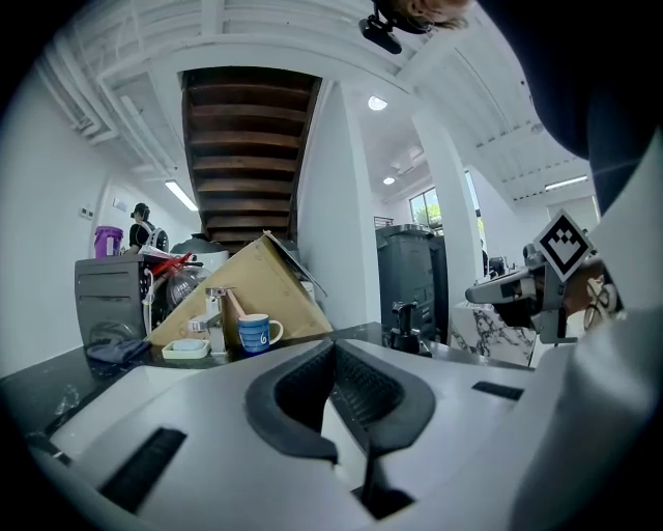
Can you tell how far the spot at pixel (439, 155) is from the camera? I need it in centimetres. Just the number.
102.7

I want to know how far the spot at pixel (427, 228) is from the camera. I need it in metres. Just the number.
1.005

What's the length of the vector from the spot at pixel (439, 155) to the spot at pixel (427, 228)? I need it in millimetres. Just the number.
738

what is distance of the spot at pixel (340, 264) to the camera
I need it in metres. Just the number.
1.053

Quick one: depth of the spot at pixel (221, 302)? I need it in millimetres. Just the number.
333

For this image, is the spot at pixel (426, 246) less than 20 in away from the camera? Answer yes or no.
No

